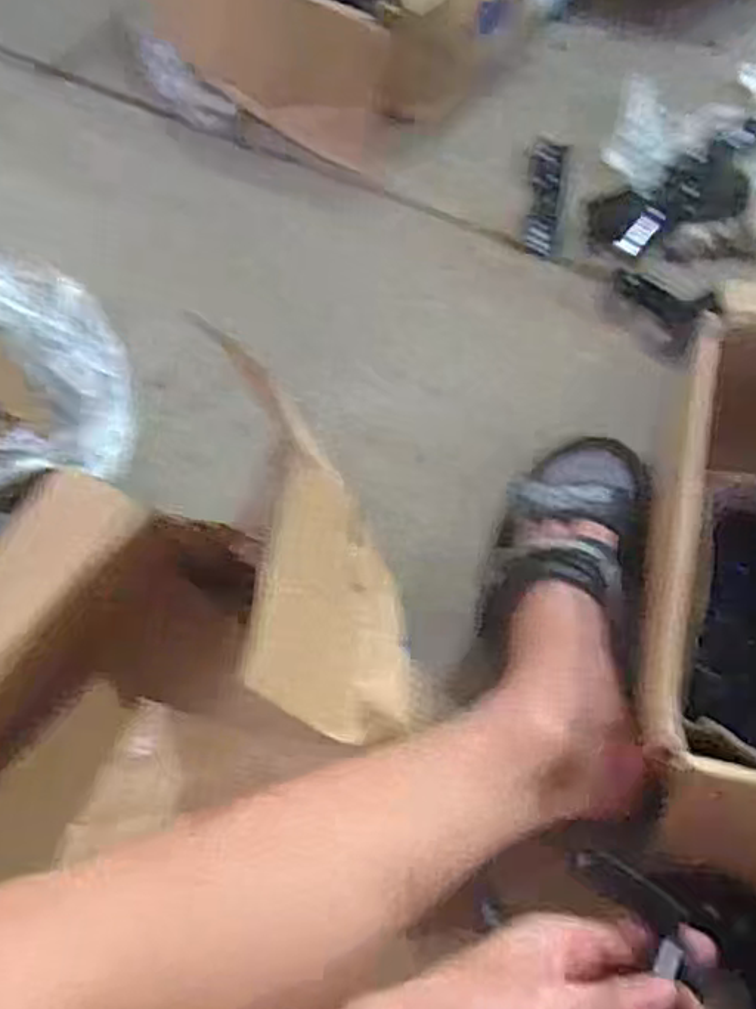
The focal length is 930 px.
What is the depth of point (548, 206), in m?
0.827
